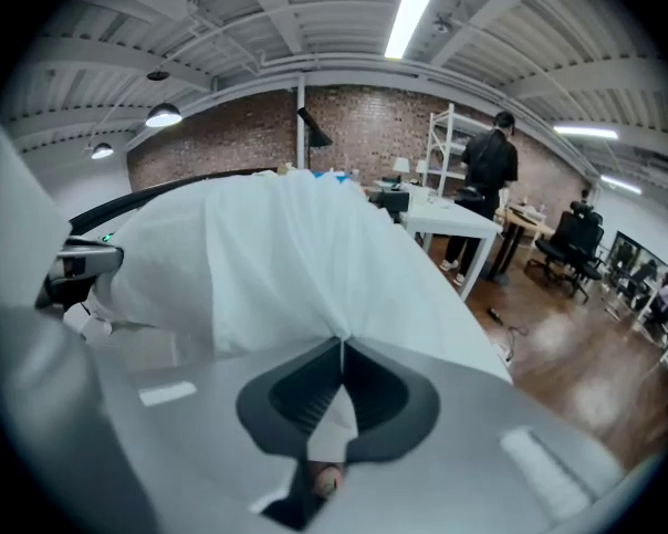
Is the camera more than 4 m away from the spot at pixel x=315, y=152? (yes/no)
No
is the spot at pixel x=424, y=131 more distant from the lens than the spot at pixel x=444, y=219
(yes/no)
Yes
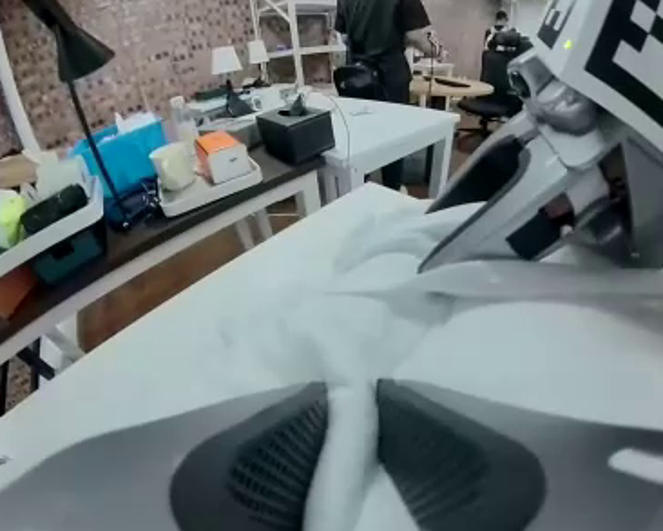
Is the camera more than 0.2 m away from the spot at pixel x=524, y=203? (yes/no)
No
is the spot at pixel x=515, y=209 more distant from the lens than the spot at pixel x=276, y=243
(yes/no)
No
